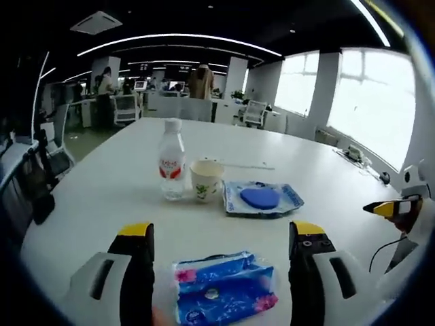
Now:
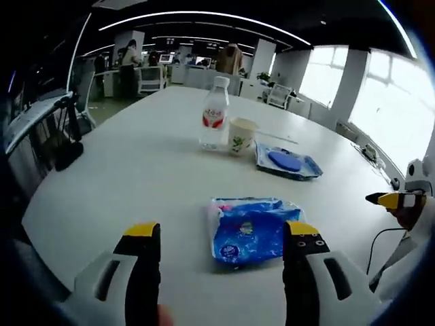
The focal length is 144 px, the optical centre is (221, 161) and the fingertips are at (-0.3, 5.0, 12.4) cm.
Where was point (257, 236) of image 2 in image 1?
[225, 299]
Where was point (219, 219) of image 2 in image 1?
[178, 292]
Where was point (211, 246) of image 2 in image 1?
[175, 313]
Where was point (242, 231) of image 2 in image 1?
[208, 297]
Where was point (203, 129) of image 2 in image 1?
[162, 180]
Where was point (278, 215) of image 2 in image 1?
[247, 277]
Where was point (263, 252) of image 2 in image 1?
[232, 313]
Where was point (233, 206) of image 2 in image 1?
[197, 269]
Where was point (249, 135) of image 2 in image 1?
[213, 181]
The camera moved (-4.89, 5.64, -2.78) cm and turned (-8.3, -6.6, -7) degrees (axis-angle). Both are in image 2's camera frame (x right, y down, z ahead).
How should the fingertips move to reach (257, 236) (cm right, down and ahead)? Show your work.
In image 1: (225, 299)
Lens distortion: too large to triangulate
Estimated depth: about 17.0 cm
Right of the camera: about 4.8 cm
Down from the camera: about 10.0 cm
Offset = (right, down, depth) - fingertips = (4.8, 10.0, 17.0) - (-0.3, 5.0, 12.4) = (5.1, 5.0, 4.6) cm
Between the fingers? no
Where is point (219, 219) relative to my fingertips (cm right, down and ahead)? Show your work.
In image 1: (178, 292)
Lens distortion: too large to triangulate
Estimated depth: about 15.8 cm
Right of the camera: about -0.2 cm
Down from the camera: about 6.7 cm
Offset = (right, down, depth) - fingertips = (-0.2, 6.7, 15.8) - (-0.3, 5.0, 12.4) = (0.1, 1.7, 3.4) cm
Between the fingers? no
